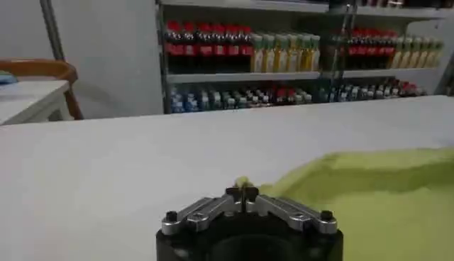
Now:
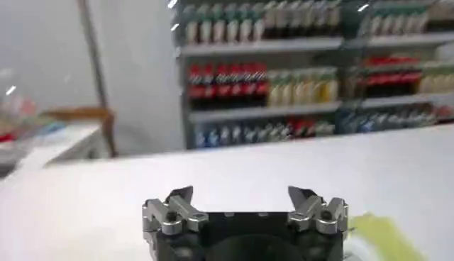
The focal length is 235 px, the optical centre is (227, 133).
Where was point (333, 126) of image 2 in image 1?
[310, 96]
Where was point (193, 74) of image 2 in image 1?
[171, 30]
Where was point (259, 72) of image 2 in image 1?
[244, 34]
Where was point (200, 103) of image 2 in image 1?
[178, 63]
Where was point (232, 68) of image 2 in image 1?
[215, 27]
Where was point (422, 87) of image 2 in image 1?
[395, 61]
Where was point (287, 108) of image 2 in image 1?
[271, 73]
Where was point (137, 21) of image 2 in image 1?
out of view
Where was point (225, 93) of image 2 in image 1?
[208, 54]
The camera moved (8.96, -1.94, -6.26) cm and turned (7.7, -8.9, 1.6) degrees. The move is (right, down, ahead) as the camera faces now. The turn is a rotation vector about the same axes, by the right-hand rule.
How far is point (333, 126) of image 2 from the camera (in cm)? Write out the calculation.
Same point in image 1: (310, 96)
Lens distortion: small
Without the rotation = (310, 96) rotated by (-7.7, 8.9, -1.6) degrees = (352, 124)
Shift in x = 352 - 333 = 19 px
Pixels from centre = 352 - 227 = 125 px
Depth = (focal length · move right - pixels from centre · move ahead) / shift = (235 · 8.96 - 125 · (-6.26)) / 19 = (2105.6 - (-782.5)) / 19 = 2888.1 / 19 = 152.0 cm
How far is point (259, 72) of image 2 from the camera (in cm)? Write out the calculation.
Same point in image 1: (244, 34)
Lens distortion: small
Without the rotation = (244, 34) rotated by (-7.7, 8.9, -1.6) degrees = (277, 67)
Shift in x = 277 - 259 = 18 px
Pixels from centre = 277 - 227 = 50 px
Depth = (focal length · move right - pixels from centre · move ahead) / shift = (235 · 8.96 - 50 · (-6.26)) / 18 = (2105.6 - (-313)) / 18 = 2418.6 / 18 = 134.4 cm
